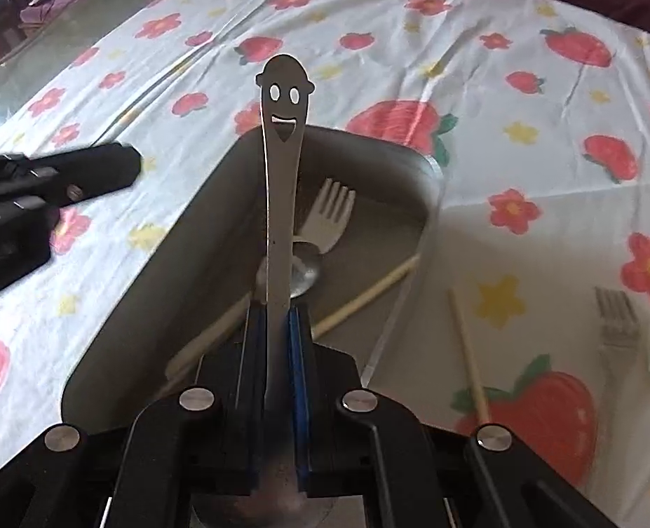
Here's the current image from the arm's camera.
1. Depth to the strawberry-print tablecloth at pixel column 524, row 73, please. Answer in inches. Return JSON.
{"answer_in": 13.2}
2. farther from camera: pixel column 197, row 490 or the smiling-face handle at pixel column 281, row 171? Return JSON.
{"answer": "smiling-face handle at pixel column 281, row 171"}
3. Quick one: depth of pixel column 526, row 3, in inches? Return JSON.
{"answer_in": 16.0}
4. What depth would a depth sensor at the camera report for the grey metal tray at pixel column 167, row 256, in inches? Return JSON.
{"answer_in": 8.4}
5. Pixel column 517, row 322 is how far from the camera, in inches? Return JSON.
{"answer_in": 8.7}
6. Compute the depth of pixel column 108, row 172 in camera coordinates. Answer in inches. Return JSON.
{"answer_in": 5.9}
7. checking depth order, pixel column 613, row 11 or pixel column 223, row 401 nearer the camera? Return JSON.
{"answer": "pixel column 223, row 401"}
